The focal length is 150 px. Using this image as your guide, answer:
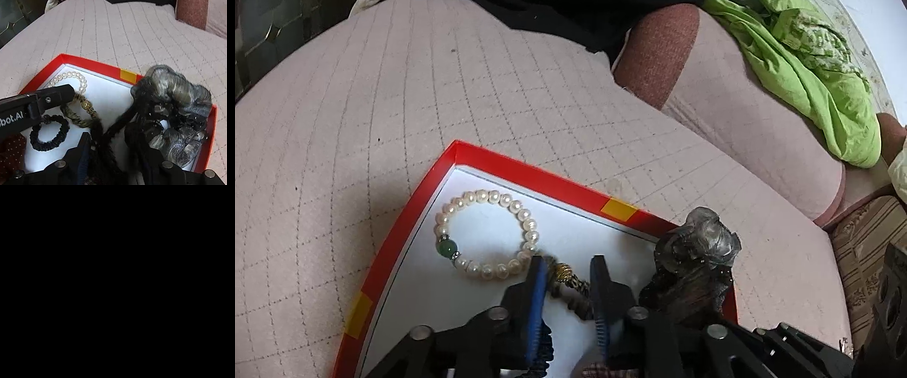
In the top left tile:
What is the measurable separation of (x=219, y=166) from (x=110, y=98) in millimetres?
173

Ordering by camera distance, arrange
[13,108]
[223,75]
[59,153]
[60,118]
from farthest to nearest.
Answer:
[223,75], [60,118], [59,153], [13,108]

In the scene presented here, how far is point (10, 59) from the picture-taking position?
34.7cm

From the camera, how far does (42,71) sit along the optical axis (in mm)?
226

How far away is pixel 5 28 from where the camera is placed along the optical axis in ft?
2.13

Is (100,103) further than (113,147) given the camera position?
Yes

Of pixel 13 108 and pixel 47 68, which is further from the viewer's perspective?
pixel 47 68

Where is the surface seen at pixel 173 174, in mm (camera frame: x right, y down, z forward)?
(33, 43, 64)

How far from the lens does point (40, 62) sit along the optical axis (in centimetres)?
29.3

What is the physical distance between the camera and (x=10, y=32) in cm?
69.6

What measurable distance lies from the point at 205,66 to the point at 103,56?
0.638 feet

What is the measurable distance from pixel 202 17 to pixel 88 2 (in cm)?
39.9

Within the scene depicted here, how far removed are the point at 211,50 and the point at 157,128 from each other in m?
0.25

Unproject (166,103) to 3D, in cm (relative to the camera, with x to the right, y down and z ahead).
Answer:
(5.1, 1.0, 13.2)

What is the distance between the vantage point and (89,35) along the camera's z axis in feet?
1.08

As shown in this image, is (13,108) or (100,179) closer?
(13,108)

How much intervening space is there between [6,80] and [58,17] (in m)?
0.30

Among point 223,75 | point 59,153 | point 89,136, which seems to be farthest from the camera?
point 223,75

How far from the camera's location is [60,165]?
73 mm

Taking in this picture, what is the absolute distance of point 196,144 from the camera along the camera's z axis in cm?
12.5

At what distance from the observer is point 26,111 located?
67mm

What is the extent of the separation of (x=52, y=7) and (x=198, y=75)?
0.71 meters

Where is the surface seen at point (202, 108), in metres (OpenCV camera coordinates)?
(0.090, 0.015, 0.127)
